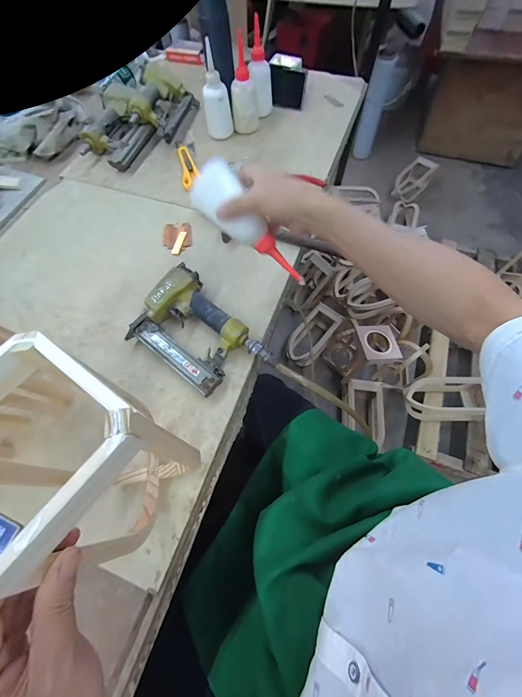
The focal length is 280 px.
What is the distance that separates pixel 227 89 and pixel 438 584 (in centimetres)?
89.4

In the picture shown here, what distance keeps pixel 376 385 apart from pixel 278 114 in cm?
88.2

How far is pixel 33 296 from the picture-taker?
1.690 ft

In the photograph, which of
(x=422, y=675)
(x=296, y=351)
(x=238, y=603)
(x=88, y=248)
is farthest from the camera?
(x=296, y=351)

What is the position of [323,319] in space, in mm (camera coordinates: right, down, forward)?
(276, -127, 1253)

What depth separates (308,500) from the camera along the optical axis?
1.406 ft

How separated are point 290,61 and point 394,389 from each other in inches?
41.66

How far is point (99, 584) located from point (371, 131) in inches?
85.39

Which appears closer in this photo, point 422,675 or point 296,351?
point 422,675

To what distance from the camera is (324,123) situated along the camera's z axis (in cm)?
69.8

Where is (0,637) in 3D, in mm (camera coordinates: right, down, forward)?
(-145, 161, 157)

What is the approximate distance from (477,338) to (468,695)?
0.818ft

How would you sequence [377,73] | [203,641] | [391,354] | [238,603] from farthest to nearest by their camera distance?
[377,73]
[391,354]
[238,603]
[203,641]

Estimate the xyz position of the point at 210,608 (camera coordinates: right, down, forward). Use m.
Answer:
(-0.086, 0.443, 0.483)

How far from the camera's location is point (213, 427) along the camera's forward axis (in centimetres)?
41.4

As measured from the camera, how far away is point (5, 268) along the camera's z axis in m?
0.55

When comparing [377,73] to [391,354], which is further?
[377,73]

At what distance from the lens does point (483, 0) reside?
1168 mm

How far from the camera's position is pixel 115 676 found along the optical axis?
31.9cm

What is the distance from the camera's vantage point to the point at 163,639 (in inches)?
22.48

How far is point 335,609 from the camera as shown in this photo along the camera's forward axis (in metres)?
0.27

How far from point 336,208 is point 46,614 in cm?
39.4

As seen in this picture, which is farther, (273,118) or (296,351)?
(296,351)
